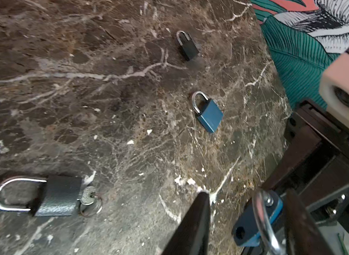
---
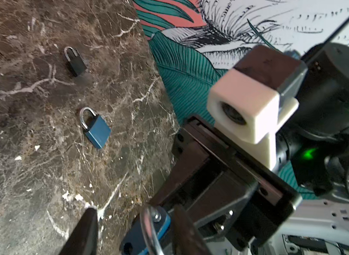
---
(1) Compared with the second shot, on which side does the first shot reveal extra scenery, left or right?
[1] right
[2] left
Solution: [2] left
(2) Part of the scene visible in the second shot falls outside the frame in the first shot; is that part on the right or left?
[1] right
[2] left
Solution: [1] right
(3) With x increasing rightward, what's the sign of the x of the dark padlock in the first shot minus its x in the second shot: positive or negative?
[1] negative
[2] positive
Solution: [2] positive
